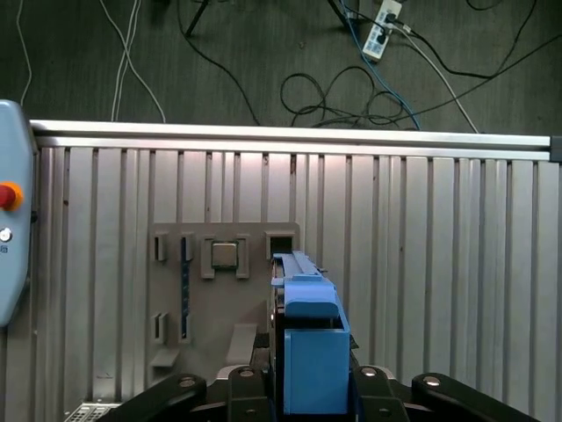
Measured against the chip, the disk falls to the right in the image.
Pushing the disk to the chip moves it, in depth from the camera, farther
